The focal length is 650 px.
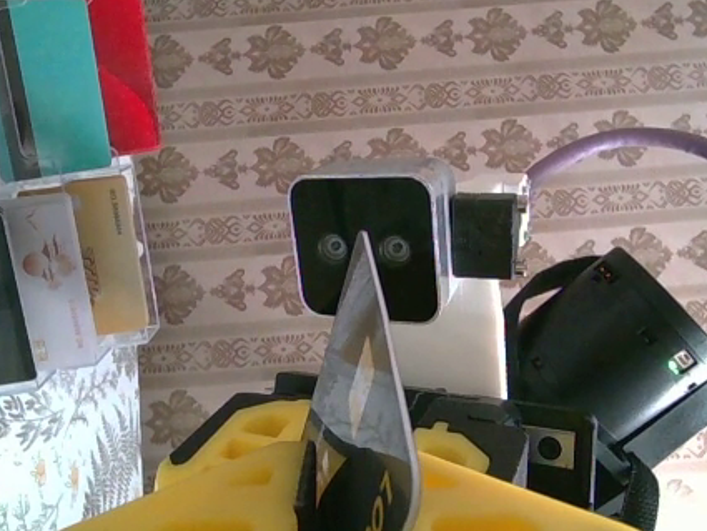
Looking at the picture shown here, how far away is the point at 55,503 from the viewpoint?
1.471ft

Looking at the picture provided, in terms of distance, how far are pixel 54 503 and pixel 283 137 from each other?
18.06 inches

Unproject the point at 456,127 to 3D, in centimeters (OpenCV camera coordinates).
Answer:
(12.1, -16.3, 76.1)

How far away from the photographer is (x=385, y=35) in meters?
0.772

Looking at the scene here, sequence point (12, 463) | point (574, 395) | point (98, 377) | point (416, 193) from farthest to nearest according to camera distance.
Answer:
1. point (98, 377)
2. point (12, 463)
3. point (574, 395)
4. point (416, 193)

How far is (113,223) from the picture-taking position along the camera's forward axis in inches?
13.32

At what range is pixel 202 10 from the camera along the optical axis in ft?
2.533

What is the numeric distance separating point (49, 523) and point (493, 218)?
40.3 centimetres

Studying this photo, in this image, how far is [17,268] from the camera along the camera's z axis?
30.5cm

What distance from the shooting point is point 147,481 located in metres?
0.695

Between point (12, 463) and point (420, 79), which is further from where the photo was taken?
point (420, 79)

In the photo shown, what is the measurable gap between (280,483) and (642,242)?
0.766 m

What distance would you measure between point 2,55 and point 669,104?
2.398ft

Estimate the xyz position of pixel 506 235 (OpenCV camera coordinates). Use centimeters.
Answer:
(4.0, -0.8, 17.4)

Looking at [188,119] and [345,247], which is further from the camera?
[188,119]

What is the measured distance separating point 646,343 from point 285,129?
58.9 cm

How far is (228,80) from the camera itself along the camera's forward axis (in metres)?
0.762

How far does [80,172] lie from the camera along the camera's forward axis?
0.331 m

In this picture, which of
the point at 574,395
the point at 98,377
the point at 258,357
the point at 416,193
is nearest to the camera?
the point at 416,193

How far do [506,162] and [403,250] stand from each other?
0.620 metres

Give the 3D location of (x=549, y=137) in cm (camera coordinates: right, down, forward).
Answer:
(23.0, -15.1, 76.4)

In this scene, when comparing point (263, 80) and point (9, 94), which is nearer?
point (9, 94)

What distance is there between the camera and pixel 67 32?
1.005 ft
